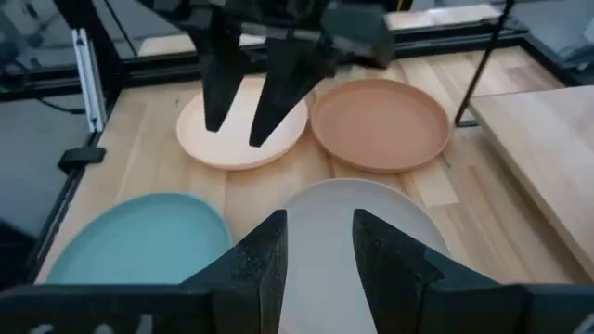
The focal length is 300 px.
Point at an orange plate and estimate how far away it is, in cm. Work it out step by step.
Position in the image: (380, 123)
Opposite edges: (312, 125), (449, 125)
Apparent span = 449 - 312 = 137 px
Actual span ≈ 18.4 cm
Depth = focal length × actual span / apparent span = 300 × 18.4 / 137 = 40.3 cm
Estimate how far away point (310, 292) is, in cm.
28.1
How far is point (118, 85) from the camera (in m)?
0.507
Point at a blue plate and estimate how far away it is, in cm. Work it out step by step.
Position in the image: (160, 236)
Opposite edges: (74, 238), (231, 238)
Apparent span = 231 - 74 = 157 px
Actual span ≈ 16.6 cm
Depth = focal length × actual span / apparent span = 300 × 16.6 / 157 = 31.7 cm
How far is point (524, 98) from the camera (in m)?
0.376
